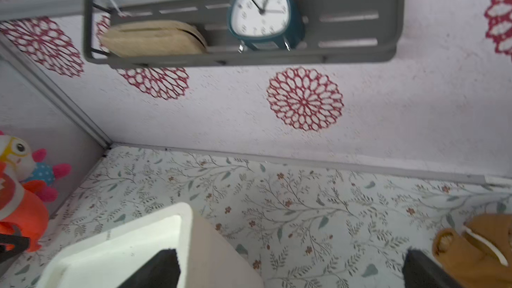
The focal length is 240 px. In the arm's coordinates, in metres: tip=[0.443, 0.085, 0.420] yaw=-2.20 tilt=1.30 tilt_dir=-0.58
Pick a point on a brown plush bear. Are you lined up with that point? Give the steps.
Brown plush bear: pixel (498, 260)
Going straight down, the gripper lands: below the image
Gap right in the image ≈ 0.238 m
Gap up in the image ≈ 0.095 m
Image right, in the arm's axes = (cos(yaw), sin(yaw)) = (cos(-2.20), sin(-2.20)) = (-0.589, -0.808)
Image up, in the arm's axes = (-sin(yaw), cos(yaw)) = (0.808, -0.589)
Move = gap right * image right + gap up * image up = 0.238 * (-0.589, -0.808) + 0.095 * (0.808, -0.589) = (-0.063, -0.248) m
Target = tip + move = (0.443, 0.085) + (-0.063, -0.248) = (0.380, -0.163) m
Distance to move = sqrt((-0.063)^2 + (-0.248)^2) = 0.256 m
Lined up (within 0.02 m)? 0.256 >= 0.02, so no
